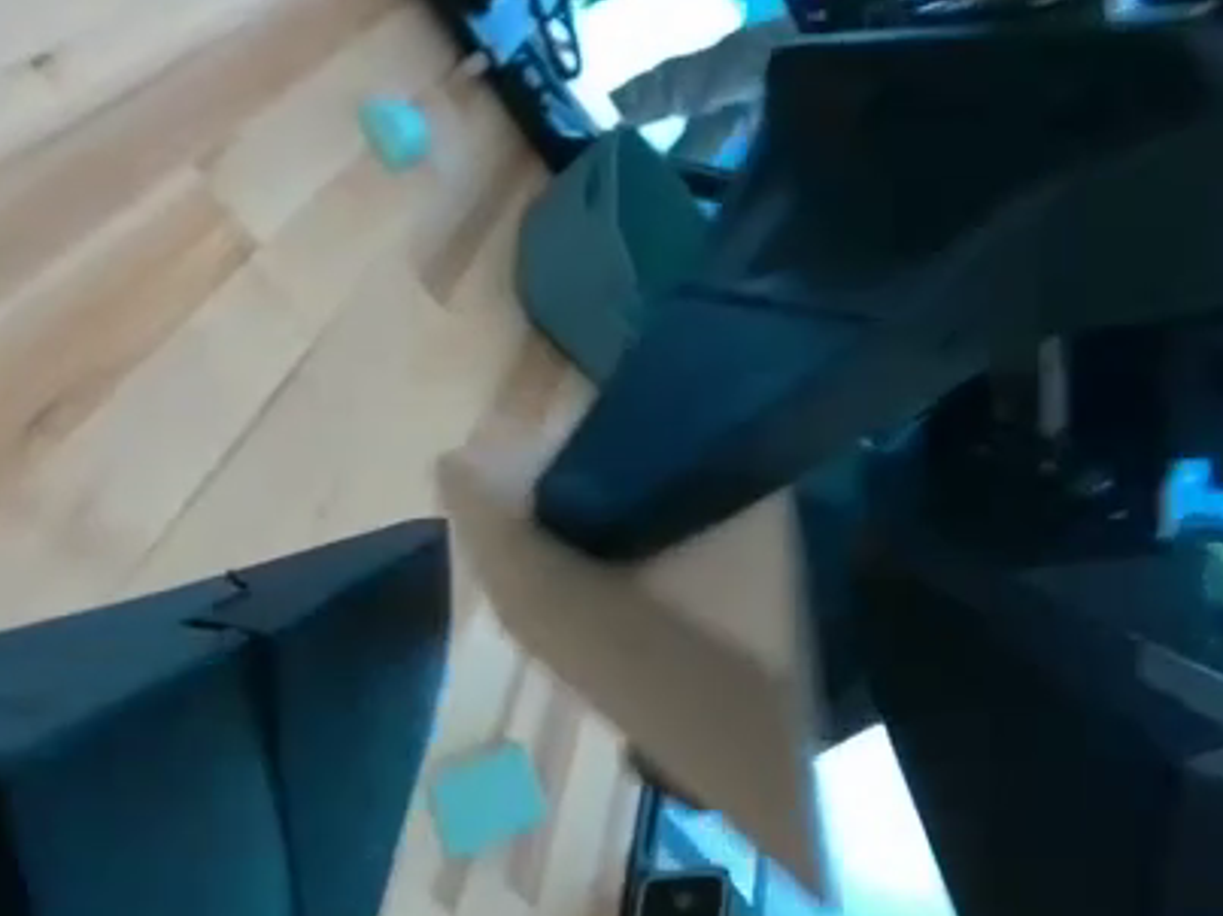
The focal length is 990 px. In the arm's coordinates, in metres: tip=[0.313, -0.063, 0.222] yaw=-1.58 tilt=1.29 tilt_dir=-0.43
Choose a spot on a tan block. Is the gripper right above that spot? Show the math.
Tan block: pixel (614, 583)
Going straight down, the gripper lands at: (652, 566)
Error right in the image ≈ -0.013 m
Error up in the image ≈ -0.009 m
Image right, in the arm's axes = (cos(yaw), sin(yaw)) = (cos(-1.58), sin(-1.58)) = (-0.009, -1.000)
Image up, in the arm's axes = (-sin(yaw), cos(yaw)) = (1.000, -0.009)
Move = error right × image right + error up × image up = -0.013 × (-0.009, -1.000) + (-0.009) × (1.000, -0.009) = (-0.009, 0.013) m
Target = tip + move = (0.313, -0.063) + (-0.009, 0.013) = (0.304, -0.050) m
Distance to move = √((-0.009)² + 0.013²) = 0.016 m
Lined up (within 0.02 m)? 0.016 < 0.02, so yes
